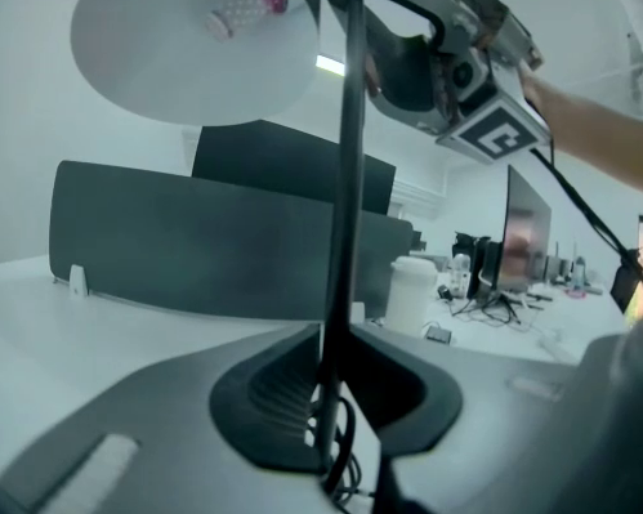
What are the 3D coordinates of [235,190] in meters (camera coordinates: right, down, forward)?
(-0.152, -0.115, 0.311)

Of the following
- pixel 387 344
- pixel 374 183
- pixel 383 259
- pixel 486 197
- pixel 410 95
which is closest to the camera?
pixel 387 344

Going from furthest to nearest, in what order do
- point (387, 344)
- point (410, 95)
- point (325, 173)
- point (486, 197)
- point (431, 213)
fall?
point (431, 213) > point (486, 197) > point (325, 173) > point (410, 95) > point (387, 344)

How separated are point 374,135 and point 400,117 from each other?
12.466ft

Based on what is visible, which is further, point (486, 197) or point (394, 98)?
point (486, 197)

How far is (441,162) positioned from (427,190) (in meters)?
0.918

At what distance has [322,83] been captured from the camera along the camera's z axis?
247.4cm

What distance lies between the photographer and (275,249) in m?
0.358

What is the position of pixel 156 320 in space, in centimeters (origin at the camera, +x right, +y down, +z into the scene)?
(-29.8, 12.2, 29.0)

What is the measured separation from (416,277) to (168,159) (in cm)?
316.5

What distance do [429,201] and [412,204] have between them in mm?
429

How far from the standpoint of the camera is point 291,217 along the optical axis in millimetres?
352

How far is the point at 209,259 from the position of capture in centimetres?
32.7

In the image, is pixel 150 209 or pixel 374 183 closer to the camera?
pixel 150 209

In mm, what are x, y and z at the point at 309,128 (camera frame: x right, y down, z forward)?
(-211, -2247, 2959)

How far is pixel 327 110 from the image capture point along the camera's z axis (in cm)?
294.7

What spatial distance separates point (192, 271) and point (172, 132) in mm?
2893

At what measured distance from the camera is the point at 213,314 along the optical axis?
1.172 ft

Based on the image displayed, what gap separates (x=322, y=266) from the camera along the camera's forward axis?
39.4 cm

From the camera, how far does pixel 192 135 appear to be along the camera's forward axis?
2310 mm

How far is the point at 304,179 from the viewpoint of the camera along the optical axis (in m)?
0.516

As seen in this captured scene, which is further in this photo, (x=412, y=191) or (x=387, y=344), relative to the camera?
(x=412, y=191)

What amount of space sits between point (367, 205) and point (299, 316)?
41.2 cm
